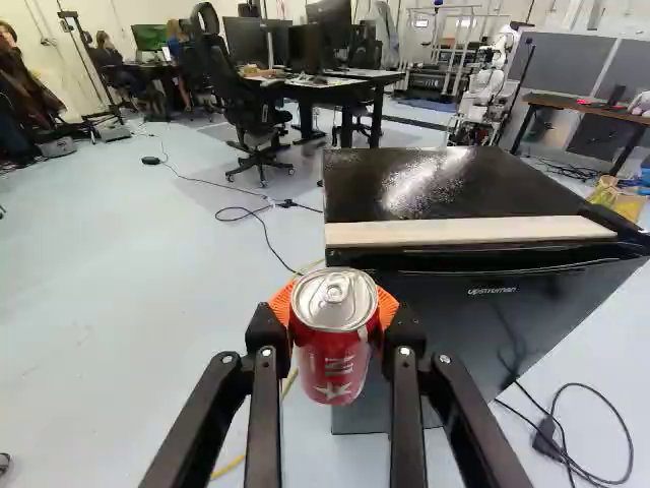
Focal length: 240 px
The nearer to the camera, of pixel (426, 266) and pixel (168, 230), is pixel (426, 266).
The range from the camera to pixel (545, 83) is 2.5 metres.
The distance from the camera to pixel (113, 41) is 3.9 metres.
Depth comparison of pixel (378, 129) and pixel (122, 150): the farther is pixel (122, 150).
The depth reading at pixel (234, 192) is 2.1 metres.
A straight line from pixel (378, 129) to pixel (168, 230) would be 2.2 metres long.
